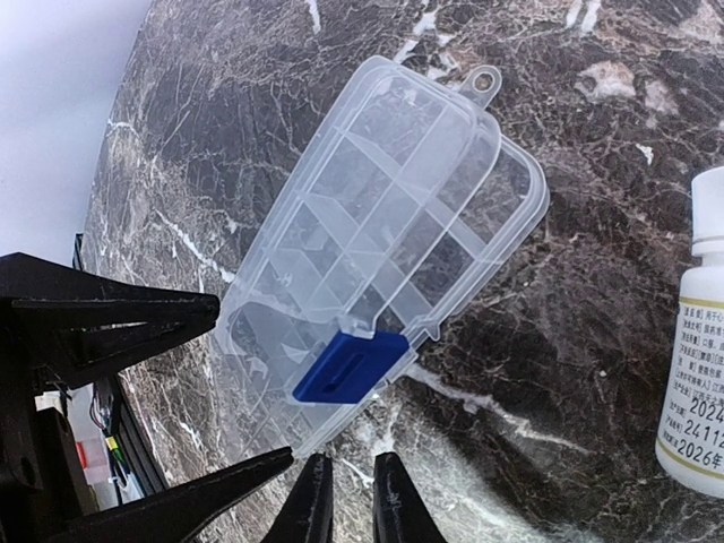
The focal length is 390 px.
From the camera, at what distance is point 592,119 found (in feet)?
0.272

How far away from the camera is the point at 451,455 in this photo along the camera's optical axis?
0.108 meters

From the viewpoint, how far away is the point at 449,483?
107 mm

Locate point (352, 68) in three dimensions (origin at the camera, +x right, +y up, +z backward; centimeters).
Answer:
(0.0, 7.9, -13.7)

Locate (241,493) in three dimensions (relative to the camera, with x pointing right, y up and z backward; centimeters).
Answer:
(-3.0, -6.0, -9.1)

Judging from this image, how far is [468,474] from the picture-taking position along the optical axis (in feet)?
0.339

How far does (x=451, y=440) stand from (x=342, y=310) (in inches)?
2.28

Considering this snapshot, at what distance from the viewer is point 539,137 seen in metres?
0.093

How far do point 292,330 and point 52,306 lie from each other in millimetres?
91

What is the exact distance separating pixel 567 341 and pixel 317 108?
0.409 ft

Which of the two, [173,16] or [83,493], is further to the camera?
[173,16]

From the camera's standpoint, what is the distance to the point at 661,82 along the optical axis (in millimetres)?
69

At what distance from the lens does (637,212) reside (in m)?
0.076

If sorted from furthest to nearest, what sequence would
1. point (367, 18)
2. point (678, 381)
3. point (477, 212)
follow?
1. point (367, 18)
2. point (477, 212)
3. point (678, 381)

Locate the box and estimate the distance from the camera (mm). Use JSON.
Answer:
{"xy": [373, 238], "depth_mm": 128}

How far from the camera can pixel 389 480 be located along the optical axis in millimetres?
75

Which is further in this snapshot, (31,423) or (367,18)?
(367,18)

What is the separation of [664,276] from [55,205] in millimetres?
624

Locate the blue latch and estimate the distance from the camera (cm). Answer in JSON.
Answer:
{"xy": [348, 367], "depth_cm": 8.9}
